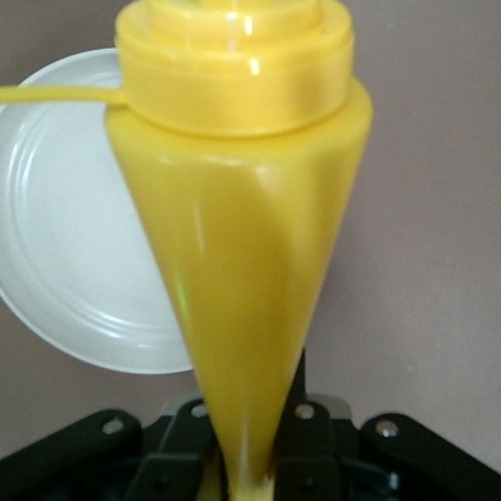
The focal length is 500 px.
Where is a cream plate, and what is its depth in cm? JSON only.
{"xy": [41, 245], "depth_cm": 31.4}
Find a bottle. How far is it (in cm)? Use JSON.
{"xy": [236, 194], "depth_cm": 7.2}
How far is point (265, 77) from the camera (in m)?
0.074
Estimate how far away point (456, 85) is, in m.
0.299
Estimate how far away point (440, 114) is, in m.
0.303
